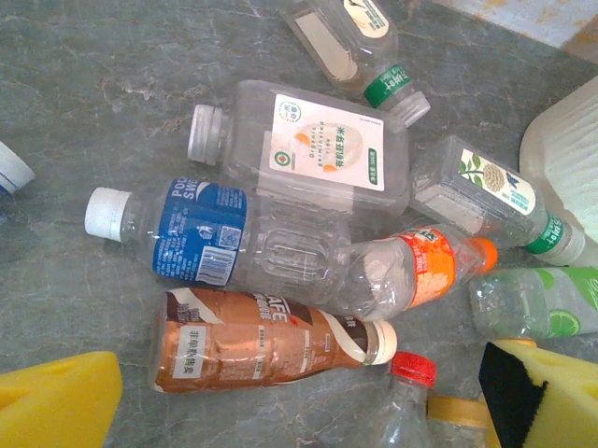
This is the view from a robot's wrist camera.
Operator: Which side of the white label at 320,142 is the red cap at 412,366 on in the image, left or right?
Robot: Right
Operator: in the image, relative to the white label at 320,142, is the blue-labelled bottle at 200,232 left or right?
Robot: Left
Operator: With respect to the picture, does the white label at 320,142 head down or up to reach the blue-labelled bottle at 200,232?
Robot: Down
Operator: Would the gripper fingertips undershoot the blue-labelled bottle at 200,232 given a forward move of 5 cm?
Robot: Yes
